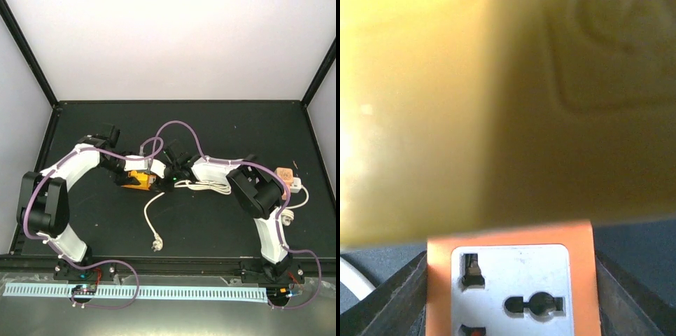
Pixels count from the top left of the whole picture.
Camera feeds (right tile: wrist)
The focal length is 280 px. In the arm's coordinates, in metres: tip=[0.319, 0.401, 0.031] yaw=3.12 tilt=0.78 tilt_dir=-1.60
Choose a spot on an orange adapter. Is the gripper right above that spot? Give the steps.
Orange adapter: pixel (511, 280)
Where the gripper would land: (511, 264)
Offset right in the image ≈ -0.001 m
Offset up in the image ≈ -0.005 m
Image right, in the arm's axes = (cos(yaw), sin(yaw)) = (cos(3.12), sin(3.12)) = (-1.000, 0.022)
Image up, in the arm's axes = (-sin(yaw), cos(yaw)) = (-0.022, -1.000)
Move = offset right × image right + offset up × image up = -0.001 × (-1.000, 0.022) + (-0.005) × (-0.022, -1.000) = (0.001, 0.005) m
Goal = tip + move = (0.319, 0.401) + (0.001, 0.005) = (0.320, 0.406) m
Length of the move = √(0.001² + 0.005²) = 0.005 m
Lined up (within 0.02 m)? 0.005 < 0.02, so yes
